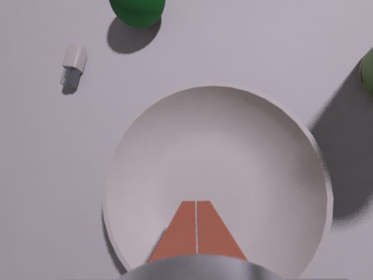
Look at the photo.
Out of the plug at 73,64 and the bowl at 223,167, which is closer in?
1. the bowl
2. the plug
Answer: 1. the bowl
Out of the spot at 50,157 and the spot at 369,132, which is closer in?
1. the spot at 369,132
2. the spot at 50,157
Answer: 1. the spot at 369,132
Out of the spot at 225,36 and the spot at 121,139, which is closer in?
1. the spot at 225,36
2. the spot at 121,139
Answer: 2. the spot at 121,139
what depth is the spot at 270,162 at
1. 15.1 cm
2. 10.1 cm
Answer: 1. 15.1 cm
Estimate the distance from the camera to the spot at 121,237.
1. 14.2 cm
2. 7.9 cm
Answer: 1. 14.2 cm
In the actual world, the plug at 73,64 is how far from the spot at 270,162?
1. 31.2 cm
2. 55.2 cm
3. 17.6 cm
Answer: 3. 17.6 cm
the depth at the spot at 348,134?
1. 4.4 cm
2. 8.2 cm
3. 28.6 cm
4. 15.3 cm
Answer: 4. 15.3 cm
